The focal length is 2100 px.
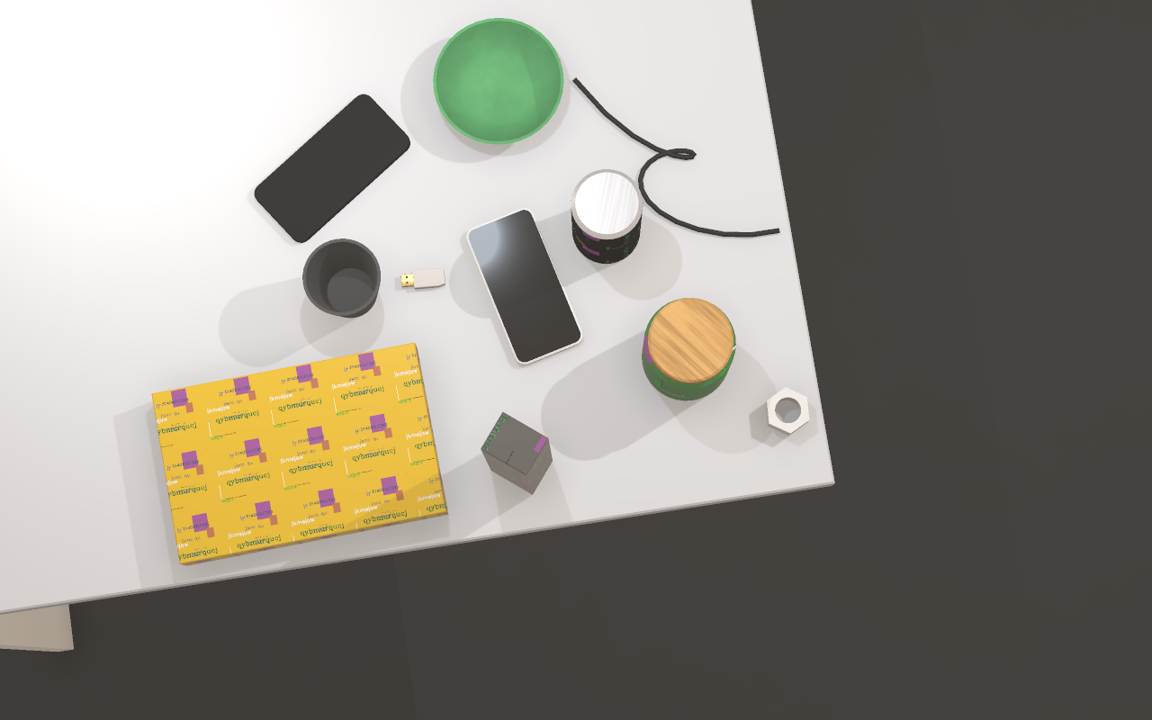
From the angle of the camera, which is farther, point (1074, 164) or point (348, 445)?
point (1074, 164)

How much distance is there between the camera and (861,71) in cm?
274.4

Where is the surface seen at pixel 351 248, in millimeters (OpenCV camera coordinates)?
(-212, -105, 1978)

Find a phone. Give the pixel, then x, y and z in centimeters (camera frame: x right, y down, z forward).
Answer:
[332, 168], at (-23.7, -18.6, 204.2)

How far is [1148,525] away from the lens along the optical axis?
2.651 m

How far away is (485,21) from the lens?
2.038m

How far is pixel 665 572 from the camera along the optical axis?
264.7 centimetres

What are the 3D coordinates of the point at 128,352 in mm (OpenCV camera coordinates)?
(-432, -7, 2025)

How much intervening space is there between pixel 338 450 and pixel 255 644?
0.740 meters

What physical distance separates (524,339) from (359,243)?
0.185 metres

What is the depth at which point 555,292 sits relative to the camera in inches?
79.61

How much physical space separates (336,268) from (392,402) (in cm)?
14.7

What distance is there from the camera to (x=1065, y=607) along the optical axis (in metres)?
2.636

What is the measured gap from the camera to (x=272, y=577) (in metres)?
2.650

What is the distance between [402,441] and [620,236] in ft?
0.933

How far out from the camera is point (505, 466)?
1.851m

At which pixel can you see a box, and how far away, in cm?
(299, 454), 197.4 cm

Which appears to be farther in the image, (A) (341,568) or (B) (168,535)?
(A) (341,568)
